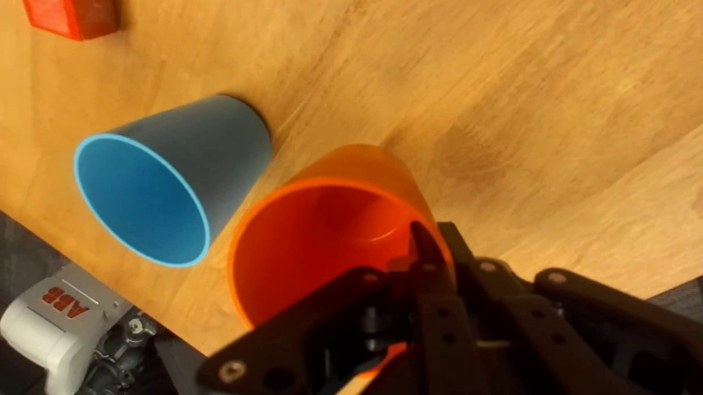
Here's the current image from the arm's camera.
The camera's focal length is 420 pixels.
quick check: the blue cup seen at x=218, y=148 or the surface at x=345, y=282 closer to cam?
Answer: the surface at x=345, y=282
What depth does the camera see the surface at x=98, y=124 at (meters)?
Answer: 0.309 meters
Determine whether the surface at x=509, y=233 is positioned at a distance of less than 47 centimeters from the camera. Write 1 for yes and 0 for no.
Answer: 1
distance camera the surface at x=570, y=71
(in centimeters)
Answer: 18.2 centimeters
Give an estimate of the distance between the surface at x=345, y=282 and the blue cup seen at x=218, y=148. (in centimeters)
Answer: 12.4 centimeters
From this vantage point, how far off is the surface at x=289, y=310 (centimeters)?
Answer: 10.5 centimeters
